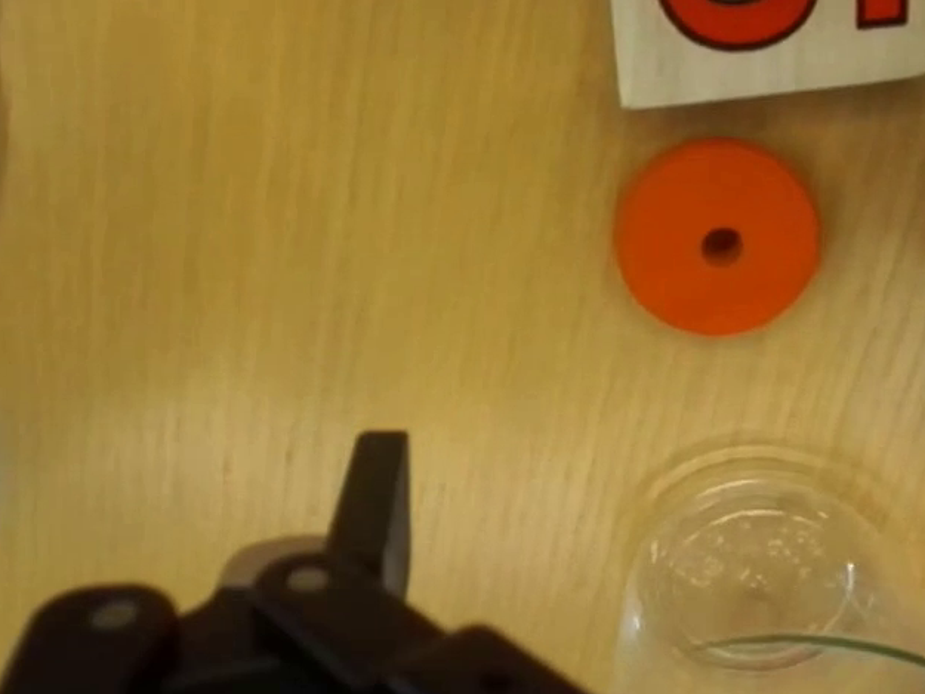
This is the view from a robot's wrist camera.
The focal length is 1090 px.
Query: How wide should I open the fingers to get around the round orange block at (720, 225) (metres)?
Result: 0.035 m.
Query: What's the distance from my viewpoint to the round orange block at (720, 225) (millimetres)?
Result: 193 mm.
